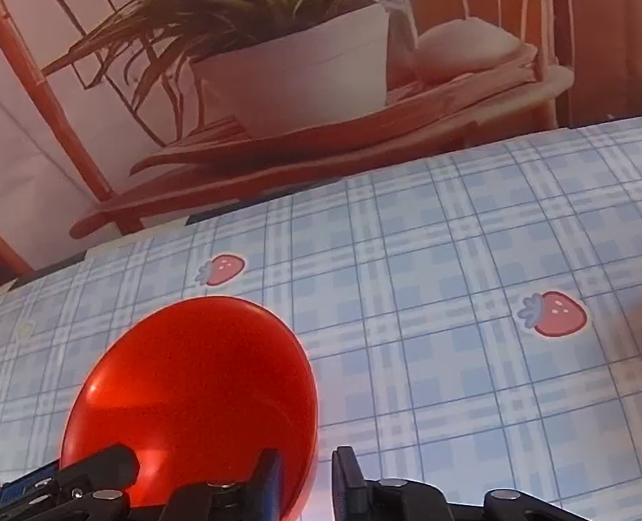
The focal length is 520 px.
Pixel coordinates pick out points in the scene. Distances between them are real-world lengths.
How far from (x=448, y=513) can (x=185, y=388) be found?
146 mm

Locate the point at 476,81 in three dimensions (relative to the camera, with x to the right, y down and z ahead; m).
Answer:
(0.123, -0.147, 0.387)

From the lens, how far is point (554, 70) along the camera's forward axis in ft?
1.27

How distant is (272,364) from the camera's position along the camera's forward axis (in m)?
0.18

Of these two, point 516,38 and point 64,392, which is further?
point 516,38

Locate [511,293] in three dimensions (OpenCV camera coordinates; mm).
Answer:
(89, 13, 232)

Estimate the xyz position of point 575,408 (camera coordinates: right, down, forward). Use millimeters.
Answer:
(105, 57, 187)

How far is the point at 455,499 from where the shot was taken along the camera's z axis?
0.18 m

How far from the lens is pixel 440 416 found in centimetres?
20.5

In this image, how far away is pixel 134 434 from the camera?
0.653 feet

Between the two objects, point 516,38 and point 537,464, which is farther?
point 516,38

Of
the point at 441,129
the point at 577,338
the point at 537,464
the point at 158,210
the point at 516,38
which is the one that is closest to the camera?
the point at 537,464

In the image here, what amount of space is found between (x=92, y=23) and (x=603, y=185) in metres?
0.34

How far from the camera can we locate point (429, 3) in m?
0.34

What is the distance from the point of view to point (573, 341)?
0.21 m

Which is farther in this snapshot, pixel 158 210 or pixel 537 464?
pixel 158 210

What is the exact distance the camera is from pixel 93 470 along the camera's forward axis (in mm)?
161

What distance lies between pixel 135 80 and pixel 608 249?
0.33 meters

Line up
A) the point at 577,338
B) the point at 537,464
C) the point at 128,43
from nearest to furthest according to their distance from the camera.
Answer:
the point at 537,464 → the point at 577,338 → the point at 128,43

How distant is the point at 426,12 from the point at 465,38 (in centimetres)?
4.0

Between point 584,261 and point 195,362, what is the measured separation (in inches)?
7.30

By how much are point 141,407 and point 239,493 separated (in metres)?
0.12

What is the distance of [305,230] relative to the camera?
0.993 feet
